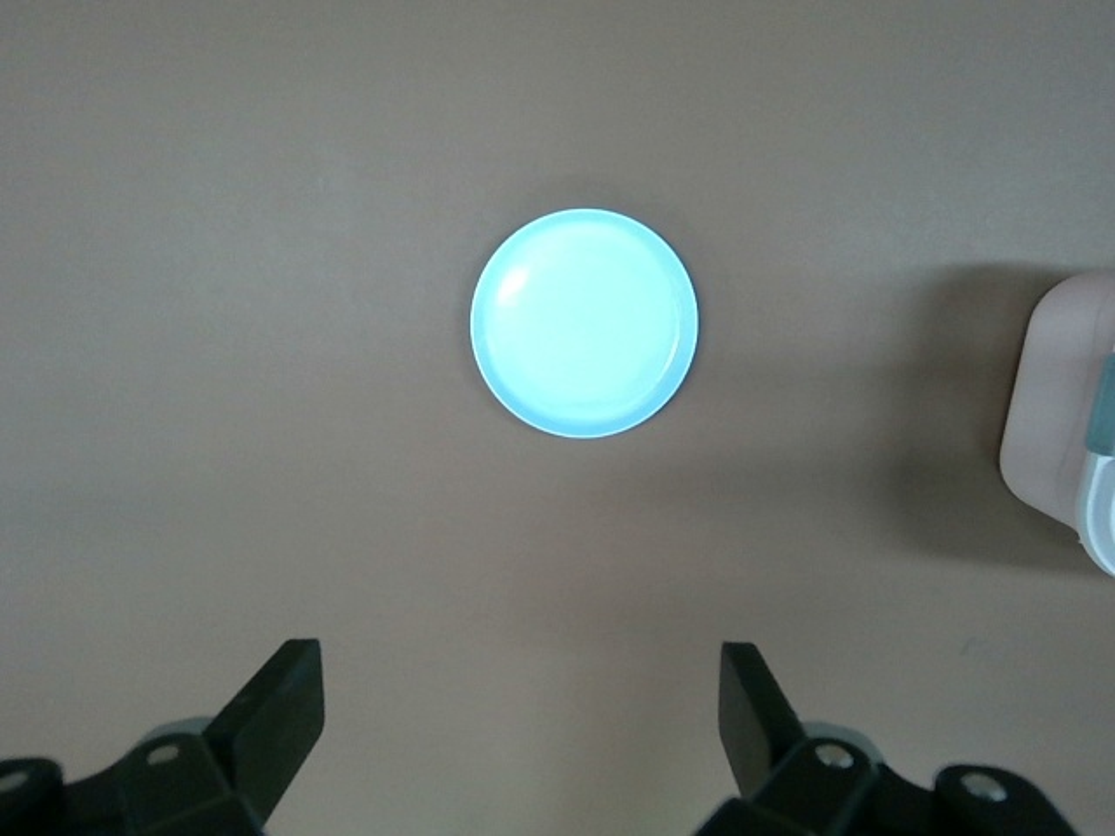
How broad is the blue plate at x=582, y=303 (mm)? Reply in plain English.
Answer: The blue plate at x=582, y=303 is roughly 186 millimetres across.
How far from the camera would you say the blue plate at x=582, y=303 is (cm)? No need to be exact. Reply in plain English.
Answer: The depth of the blue plate at x=582, y=303 is 56 centimetres.
